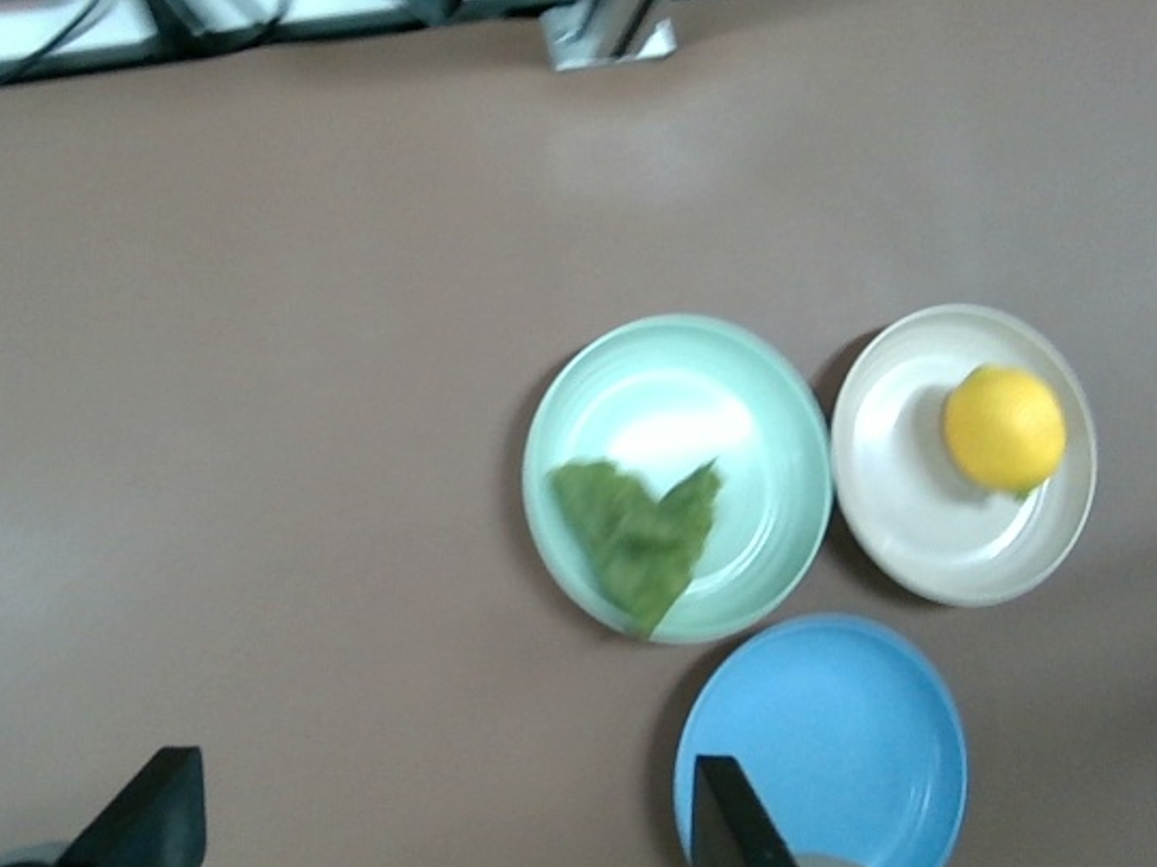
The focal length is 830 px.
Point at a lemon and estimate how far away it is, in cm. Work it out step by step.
Location: (1003, 427)
Opposite edges: (1004, 367), (1004, 493)
Apparent span = 493 - 367 = 126 px
Real span: about 8.3 cm
Depth = focal length * real span / apparent span = 830 * 8.3 / 126 = 54.7 cm
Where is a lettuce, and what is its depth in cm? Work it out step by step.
Location: (635, 536)
Opposite edges: (632, 628), (635, 474)
Apparent span = sqrt((635 - 632)^2 + (628 - 474)^2) = 154 px
Real span: about 9.6 cm
Depth = focal length * real span / apparent span = 830 * 9.6 / 154 = 51.7 cm
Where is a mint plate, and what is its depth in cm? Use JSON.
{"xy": [753, 418], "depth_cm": 54.7}
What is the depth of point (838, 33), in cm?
58.7
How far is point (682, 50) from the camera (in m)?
0.567
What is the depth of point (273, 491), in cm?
50.4
